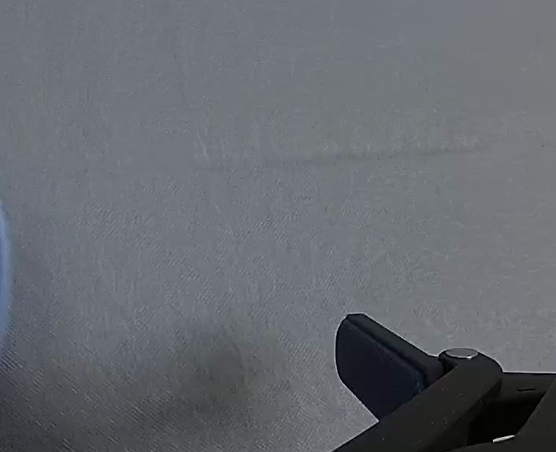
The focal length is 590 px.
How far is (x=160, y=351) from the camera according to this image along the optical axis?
0.19 m

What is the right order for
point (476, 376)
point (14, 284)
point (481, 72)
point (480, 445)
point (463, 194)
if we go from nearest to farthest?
point (480, 445) < point (476, 376) < point (14, 284) < point (463, 194) < point (481, 72)

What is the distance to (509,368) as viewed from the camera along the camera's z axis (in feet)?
0.74

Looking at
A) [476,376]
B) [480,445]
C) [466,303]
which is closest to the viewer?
[480,445]

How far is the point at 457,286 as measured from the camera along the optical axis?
241 mm

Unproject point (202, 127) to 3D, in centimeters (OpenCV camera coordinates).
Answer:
(-3.2, -4.2, 24.7)

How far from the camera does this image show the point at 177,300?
0.668 feet

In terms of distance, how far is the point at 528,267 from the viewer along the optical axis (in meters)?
0.26

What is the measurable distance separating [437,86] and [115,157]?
180mm

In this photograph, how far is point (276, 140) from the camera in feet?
0.84

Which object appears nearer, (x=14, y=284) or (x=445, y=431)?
(x=445, y=431)

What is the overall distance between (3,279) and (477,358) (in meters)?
0.14

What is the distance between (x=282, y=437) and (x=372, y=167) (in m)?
0.13

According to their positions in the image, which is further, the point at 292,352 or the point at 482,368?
the point at 292,352

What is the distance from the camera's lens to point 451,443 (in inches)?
3.06

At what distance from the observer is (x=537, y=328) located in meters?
0.24

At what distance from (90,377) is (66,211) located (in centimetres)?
6.5

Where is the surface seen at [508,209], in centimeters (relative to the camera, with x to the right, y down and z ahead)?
(11.4, -0.6, 27.4)

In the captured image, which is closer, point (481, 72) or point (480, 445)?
point (480, 445)

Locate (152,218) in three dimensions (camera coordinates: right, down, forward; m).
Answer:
(-0.047, -0.003, 0.218)

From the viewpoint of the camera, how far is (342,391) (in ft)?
0.67

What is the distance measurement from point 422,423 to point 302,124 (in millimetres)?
201

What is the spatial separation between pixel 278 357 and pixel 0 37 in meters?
0.19
